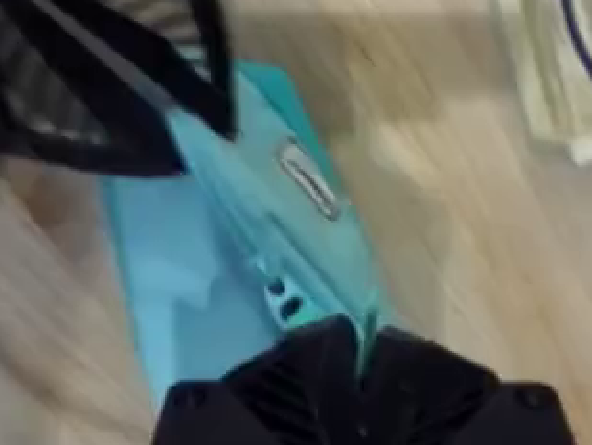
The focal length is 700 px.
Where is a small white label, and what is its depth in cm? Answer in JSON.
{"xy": [296, 160], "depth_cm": 24.4}
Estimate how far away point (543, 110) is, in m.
0.290
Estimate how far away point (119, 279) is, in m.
0.288
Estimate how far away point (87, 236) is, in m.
0.281
